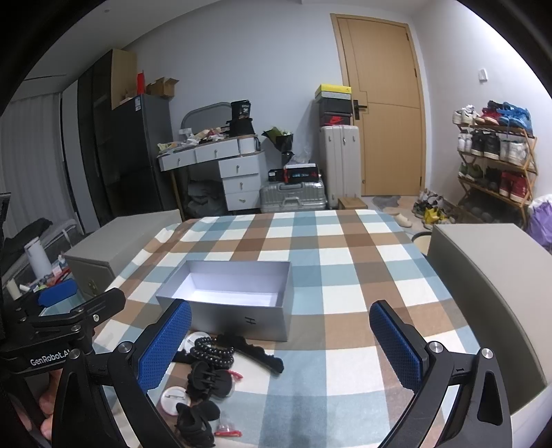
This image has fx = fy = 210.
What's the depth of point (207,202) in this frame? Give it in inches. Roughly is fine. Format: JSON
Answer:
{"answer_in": 77}
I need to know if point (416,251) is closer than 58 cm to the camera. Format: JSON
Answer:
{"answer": true}
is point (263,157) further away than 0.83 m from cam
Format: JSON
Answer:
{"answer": true}
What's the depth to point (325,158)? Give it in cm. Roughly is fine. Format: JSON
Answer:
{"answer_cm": 158}
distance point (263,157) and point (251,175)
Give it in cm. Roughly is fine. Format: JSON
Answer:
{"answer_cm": 32}
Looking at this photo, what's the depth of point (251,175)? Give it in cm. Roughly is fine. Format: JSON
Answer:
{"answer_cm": 170}
